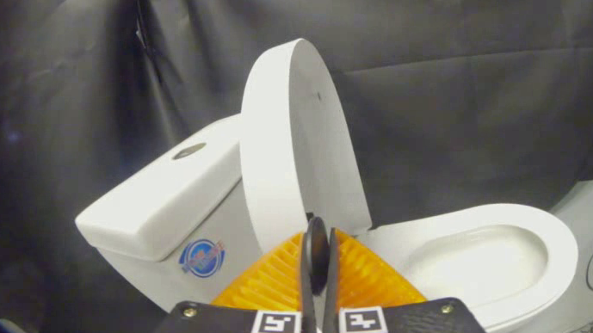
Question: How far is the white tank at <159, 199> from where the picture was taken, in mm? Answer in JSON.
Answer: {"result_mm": 211}

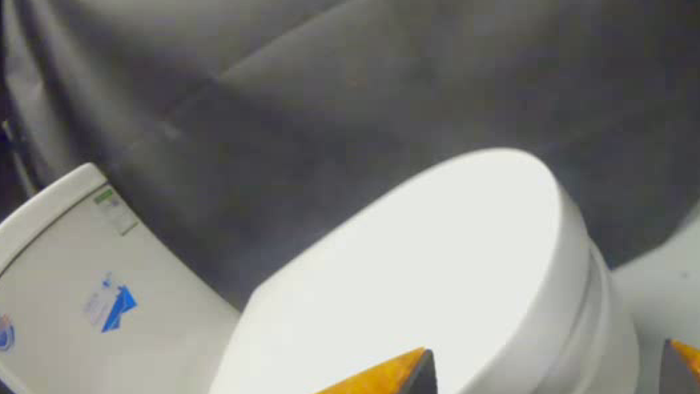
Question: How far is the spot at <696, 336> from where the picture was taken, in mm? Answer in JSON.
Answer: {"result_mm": 490}

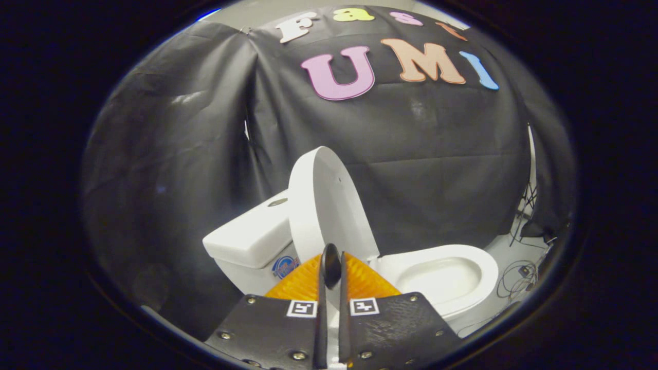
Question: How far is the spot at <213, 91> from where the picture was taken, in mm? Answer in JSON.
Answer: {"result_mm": 407}

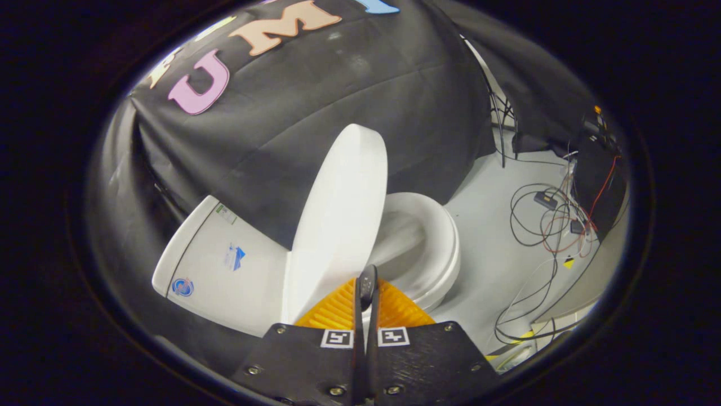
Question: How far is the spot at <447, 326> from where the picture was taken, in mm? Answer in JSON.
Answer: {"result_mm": 64}

